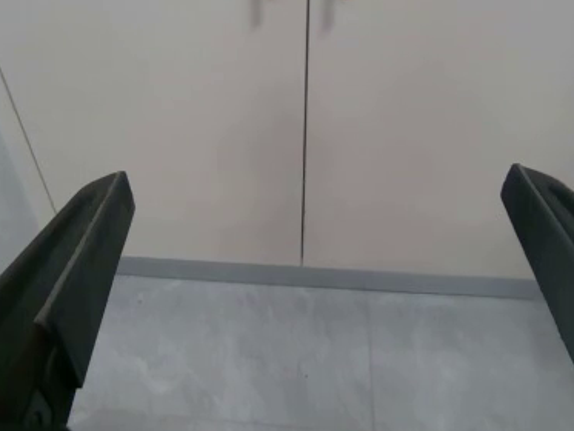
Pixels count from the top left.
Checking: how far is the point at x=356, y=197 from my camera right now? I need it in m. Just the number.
0.769
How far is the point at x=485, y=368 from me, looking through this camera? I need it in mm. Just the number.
865
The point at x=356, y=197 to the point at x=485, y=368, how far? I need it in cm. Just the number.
38.7
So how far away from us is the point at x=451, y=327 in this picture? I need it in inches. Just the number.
36.2
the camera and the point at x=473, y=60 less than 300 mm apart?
No
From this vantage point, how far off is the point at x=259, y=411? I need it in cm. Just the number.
81.6
